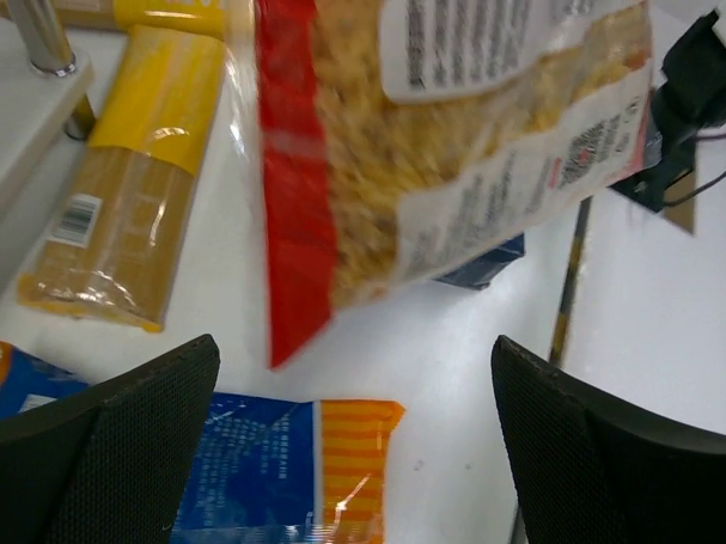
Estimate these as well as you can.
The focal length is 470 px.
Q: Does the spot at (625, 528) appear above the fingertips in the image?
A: No.
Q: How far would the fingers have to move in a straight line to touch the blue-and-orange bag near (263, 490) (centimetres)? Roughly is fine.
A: 17
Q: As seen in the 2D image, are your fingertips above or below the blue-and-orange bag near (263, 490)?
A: Above.
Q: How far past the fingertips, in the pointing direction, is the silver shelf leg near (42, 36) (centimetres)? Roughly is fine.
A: 22
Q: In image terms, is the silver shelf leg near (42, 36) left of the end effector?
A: Yes.
